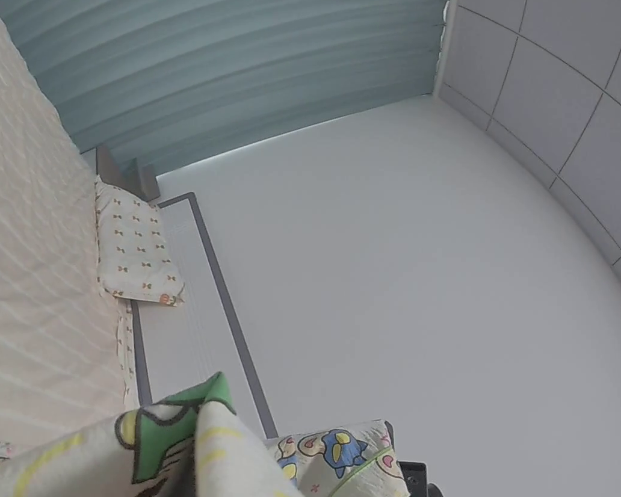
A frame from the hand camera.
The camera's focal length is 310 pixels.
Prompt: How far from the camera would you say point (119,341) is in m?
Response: 1.0

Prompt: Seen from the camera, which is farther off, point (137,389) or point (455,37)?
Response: point (455,37)

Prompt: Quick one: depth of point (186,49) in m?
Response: 1.4

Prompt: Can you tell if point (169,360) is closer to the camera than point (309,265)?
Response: yes

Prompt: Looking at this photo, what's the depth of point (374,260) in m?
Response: 1.5

